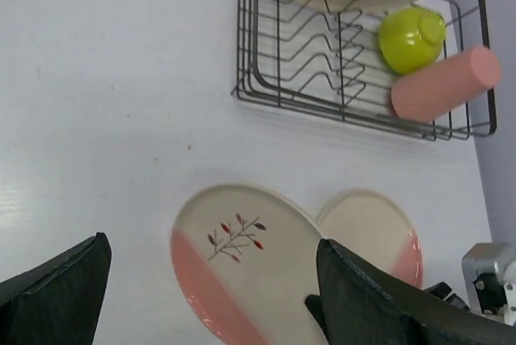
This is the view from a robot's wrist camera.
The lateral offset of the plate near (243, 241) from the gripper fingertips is 19 mm right.
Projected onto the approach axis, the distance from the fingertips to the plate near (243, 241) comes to 154 mm.
